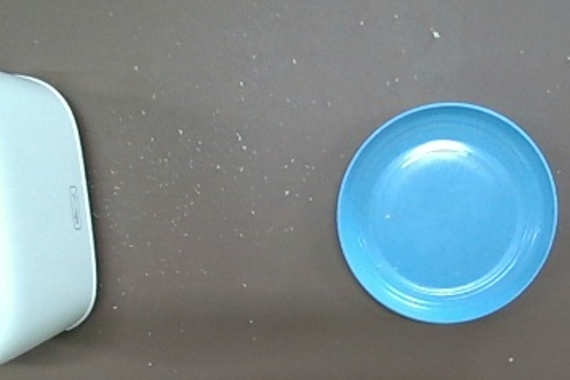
Q: I need the width of the blue plate. [meters] Leave out the unit.
A: 0.196
